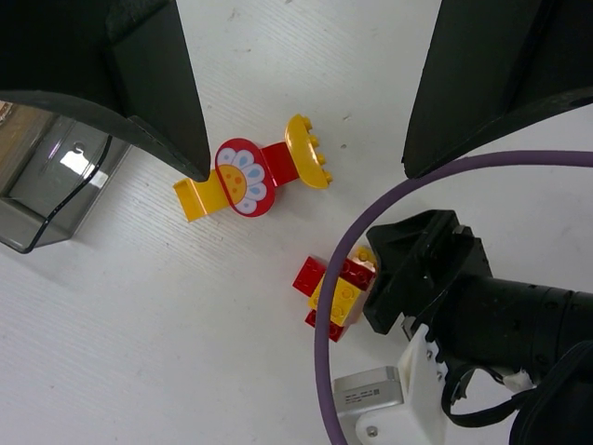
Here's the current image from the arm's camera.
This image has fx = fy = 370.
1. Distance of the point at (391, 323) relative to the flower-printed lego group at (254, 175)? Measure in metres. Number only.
0.146
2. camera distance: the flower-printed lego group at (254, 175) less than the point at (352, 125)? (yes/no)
yes
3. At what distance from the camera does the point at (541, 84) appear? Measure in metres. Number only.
0.068
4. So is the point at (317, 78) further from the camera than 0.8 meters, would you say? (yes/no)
no
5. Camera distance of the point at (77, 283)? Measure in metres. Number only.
0.331
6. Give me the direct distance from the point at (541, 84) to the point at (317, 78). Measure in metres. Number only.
0.297
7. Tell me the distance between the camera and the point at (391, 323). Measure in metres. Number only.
0.227
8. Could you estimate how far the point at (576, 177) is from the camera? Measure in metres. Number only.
0.374
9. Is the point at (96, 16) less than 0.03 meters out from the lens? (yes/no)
no
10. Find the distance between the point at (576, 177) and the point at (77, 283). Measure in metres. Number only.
0.499
